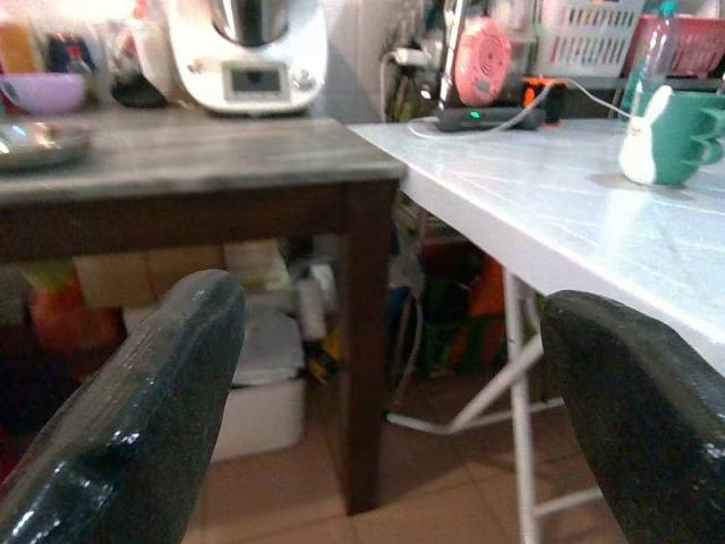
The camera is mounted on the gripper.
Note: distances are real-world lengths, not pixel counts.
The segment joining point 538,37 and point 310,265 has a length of 75 cm.
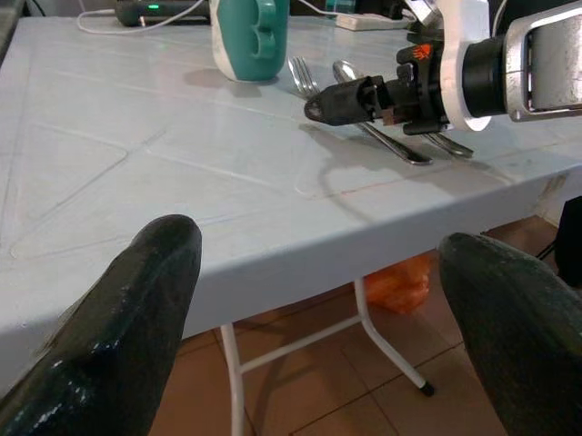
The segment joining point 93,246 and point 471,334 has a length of 16 cm.
